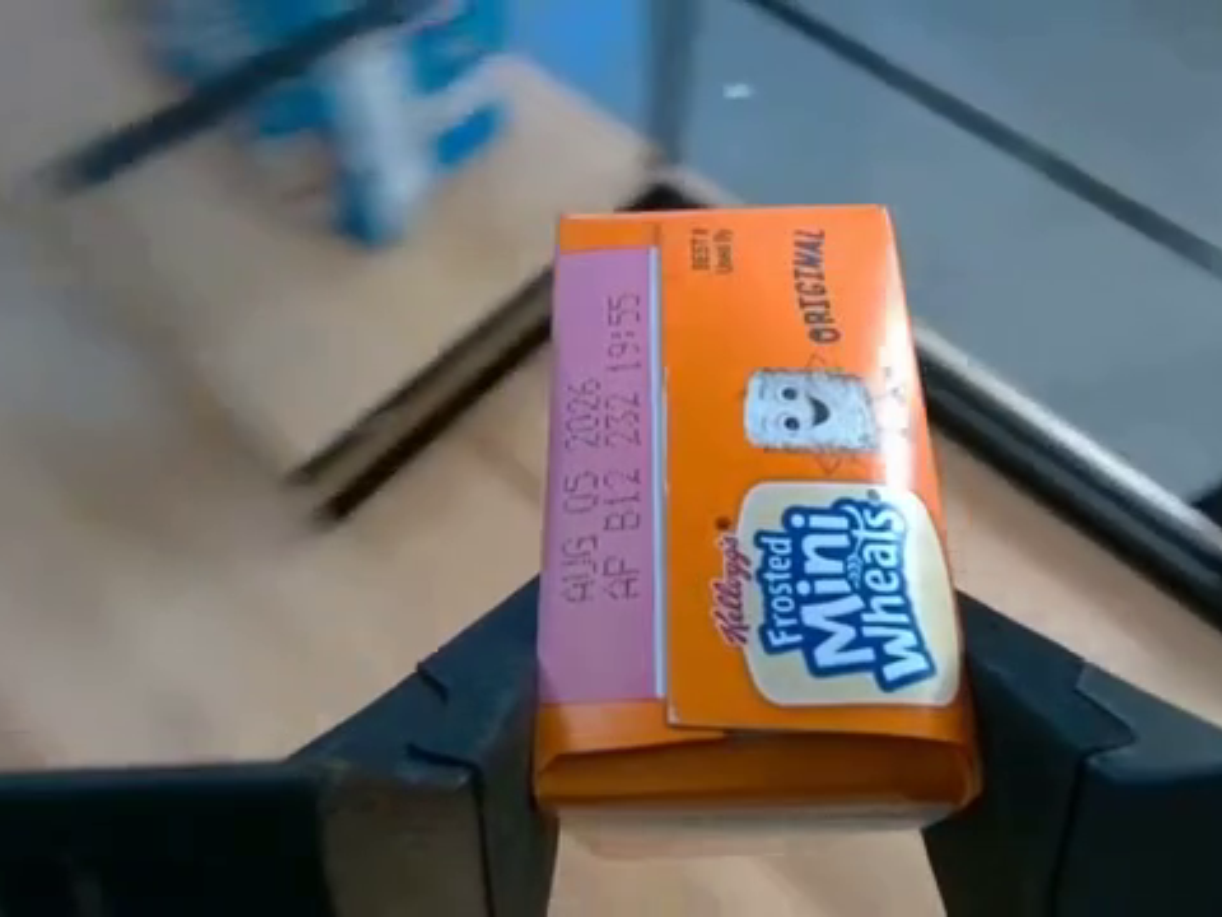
- With the gripper opened to 20mm, will the box at (752, 661) fit between the fingers?
A: No
B: Yes
- A
- Range to the box at (752, 661)?
A: 77mm
B: 166mm
C: 362mm
D: 35mm
- A
